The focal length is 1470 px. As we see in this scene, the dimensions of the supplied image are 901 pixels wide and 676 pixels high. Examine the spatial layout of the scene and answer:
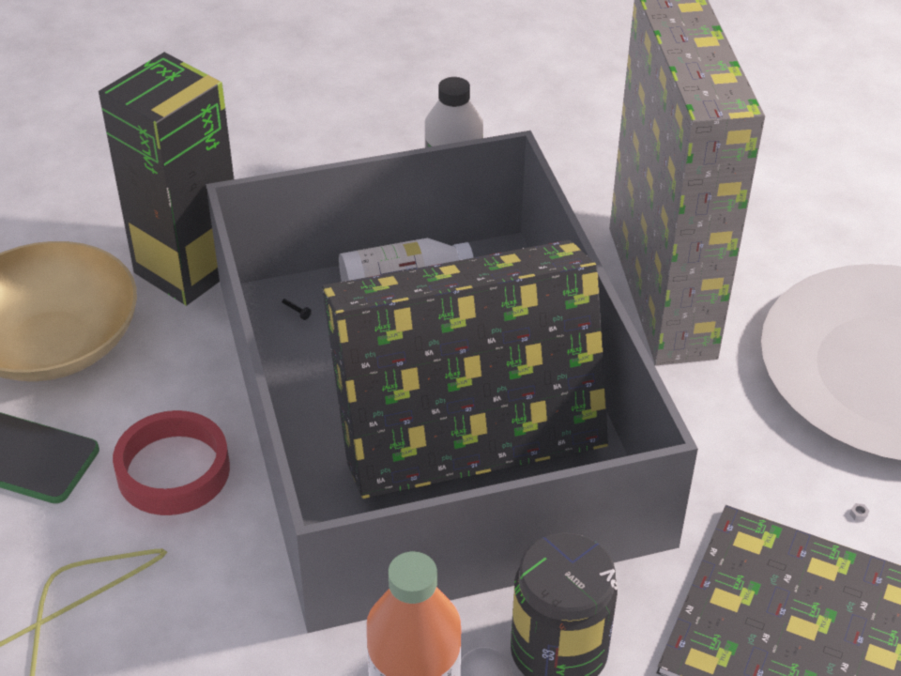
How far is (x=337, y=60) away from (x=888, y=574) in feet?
2.764

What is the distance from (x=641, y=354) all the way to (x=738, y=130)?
0.616 ft

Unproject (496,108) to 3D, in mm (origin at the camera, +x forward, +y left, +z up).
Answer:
(1579, -49, 246)

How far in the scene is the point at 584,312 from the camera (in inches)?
45.50

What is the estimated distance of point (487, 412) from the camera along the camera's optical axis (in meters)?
1.166

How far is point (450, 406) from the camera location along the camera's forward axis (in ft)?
3.791

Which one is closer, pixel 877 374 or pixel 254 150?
pixel 877 374

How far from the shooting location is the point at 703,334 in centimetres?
128.8

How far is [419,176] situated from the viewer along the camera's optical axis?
1347mm

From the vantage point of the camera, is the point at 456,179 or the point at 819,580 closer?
the point at 819,580

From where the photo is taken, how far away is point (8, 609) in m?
1.121

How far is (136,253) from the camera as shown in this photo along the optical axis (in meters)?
1.363

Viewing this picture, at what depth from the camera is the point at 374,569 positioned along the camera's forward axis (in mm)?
1076

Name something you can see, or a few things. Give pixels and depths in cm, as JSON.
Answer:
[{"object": "bowl", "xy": [60, 308], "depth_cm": 135.0}, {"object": "bolt", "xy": [302, 312], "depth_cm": 133.5}]

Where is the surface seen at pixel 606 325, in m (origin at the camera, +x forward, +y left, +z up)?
(1.219, -0.129, 0.010)

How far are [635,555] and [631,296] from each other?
30.1 centimetres

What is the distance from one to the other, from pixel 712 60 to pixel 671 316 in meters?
0.223

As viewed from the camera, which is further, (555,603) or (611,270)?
(611,270)
